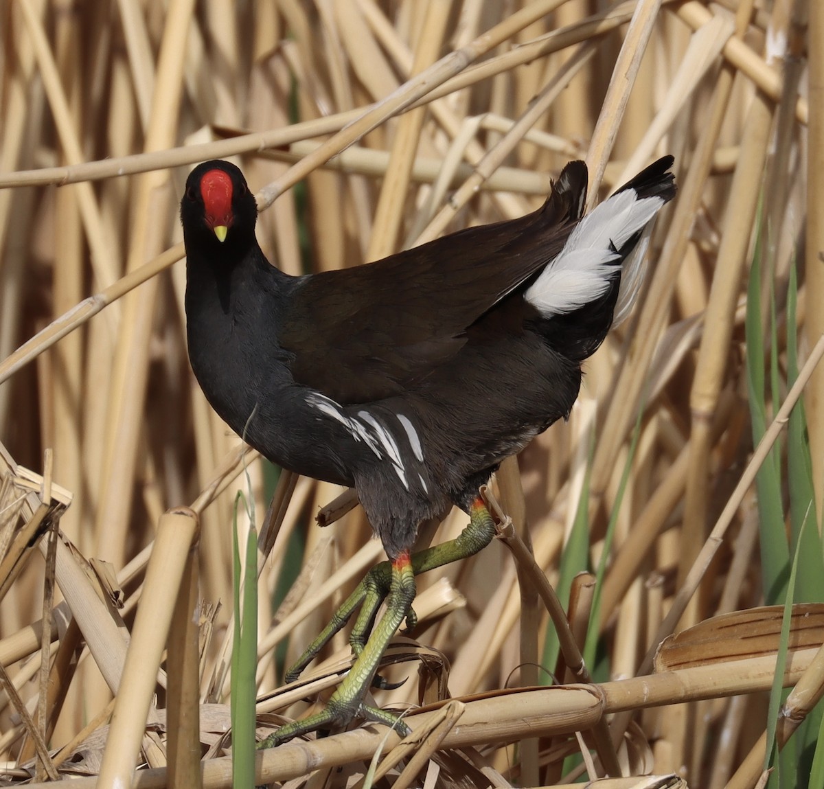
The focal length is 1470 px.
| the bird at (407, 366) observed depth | 0.526 meters |
